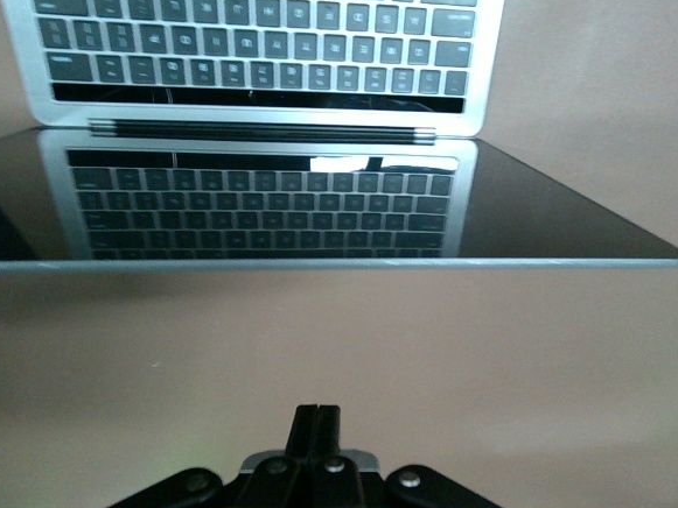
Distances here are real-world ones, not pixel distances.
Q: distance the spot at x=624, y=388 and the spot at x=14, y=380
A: 0.579 m
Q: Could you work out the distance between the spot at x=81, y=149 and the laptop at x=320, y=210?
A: 0.164 m
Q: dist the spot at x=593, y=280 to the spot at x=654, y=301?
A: 0.075 m
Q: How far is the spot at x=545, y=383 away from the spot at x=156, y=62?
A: 0.440 m
